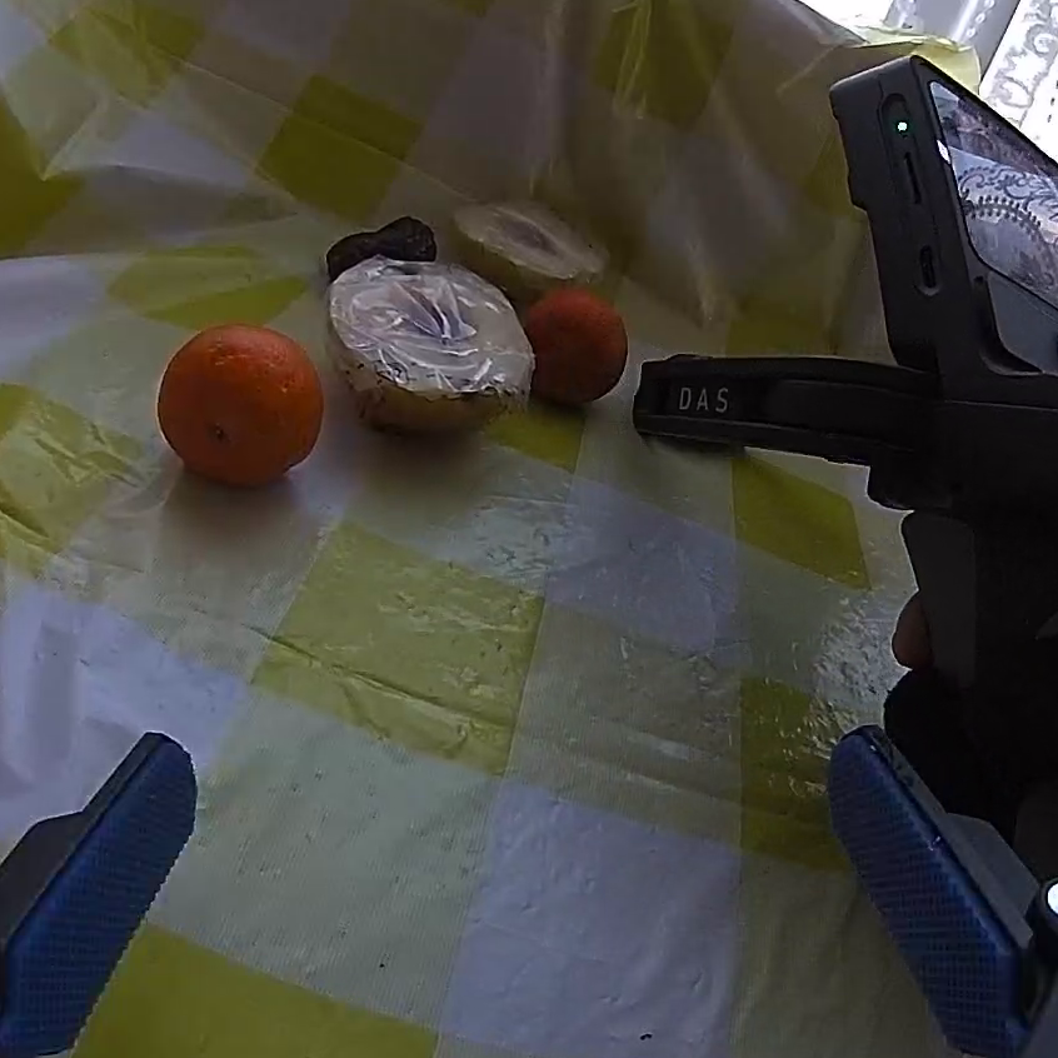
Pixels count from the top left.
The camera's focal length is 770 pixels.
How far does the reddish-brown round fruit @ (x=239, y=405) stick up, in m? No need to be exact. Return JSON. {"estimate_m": 0.04}
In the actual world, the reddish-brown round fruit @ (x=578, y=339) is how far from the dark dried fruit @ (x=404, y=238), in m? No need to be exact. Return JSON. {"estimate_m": 0.08}
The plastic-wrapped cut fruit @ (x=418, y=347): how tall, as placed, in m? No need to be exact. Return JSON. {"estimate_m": 0.03}
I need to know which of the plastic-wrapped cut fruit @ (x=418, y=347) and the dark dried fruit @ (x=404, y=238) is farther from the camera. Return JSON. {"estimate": "dark dried fruit"}
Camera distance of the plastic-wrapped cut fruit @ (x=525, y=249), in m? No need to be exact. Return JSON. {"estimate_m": 0.30}
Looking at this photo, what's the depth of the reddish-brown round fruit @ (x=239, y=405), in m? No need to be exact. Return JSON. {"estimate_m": 0.17}
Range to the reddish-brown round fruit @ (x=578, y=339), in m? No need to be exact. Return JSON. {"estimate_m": 0.25}
